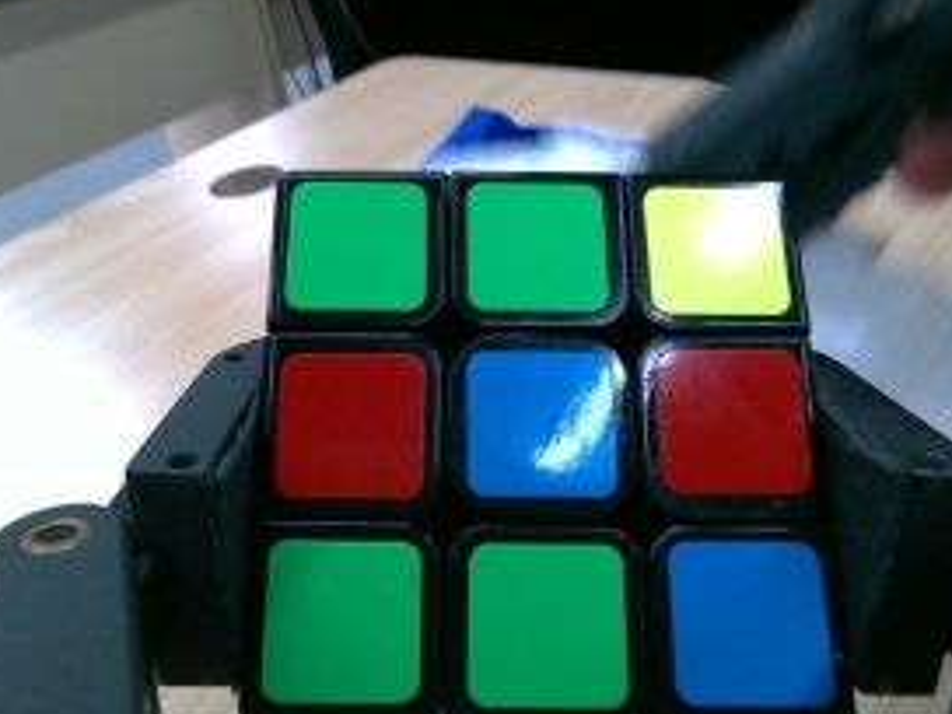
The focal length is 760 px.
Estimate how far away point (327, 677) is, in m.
0.077
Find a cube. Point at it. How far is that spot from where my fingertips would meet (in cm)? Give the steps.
Where the fingertips would meet: pixel (504, 391), depth ≈ 11.2 cm
Cube: pixel (544, 446), depth ≈ 8.3 cm
Ahead = object depth - fingertip depth = 8.3 - 11.2 = -2.9 cm
Right of the fingertips ≈ 0.2 cm
Down from the fingertips ≈ 0.5 cm
Total distance = sqrt(ahead^2 + right^2 + down^2) = sqrt((-2.9)^2 + 0.2^2 + 0.5^2) = 2.9 cm
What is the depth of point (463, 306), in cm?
8.9
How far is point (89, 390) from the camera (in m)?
0.324
